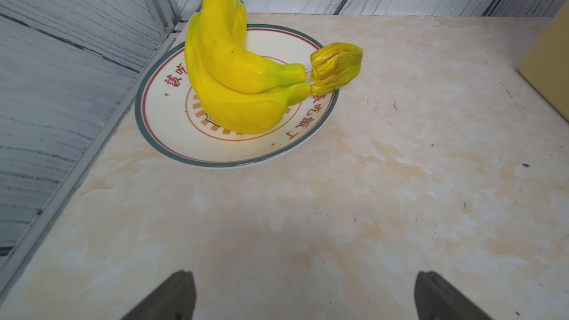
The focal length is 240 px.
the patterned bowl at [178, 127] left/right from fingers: 10.8 centimetres left
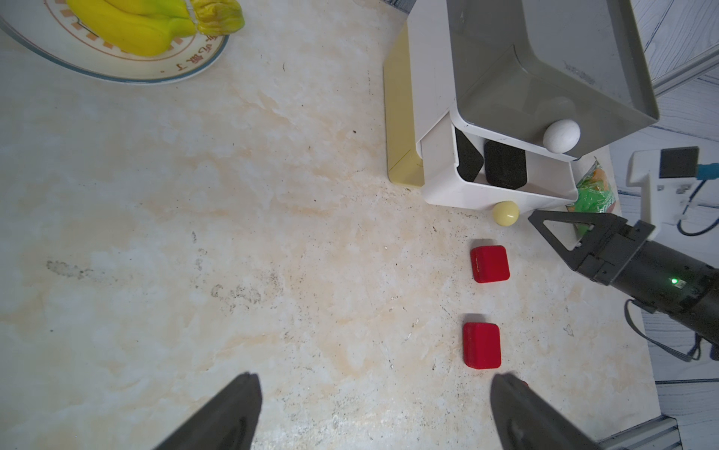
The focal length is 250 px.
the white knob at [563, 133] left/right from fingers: 17.6 centimetres right
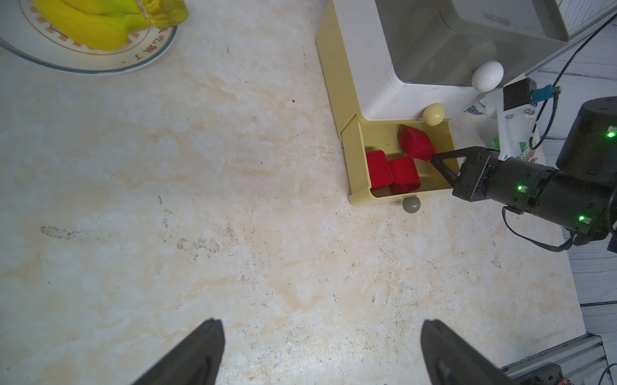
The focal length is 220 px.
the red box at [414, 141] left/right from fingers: 16.9 centimetres right
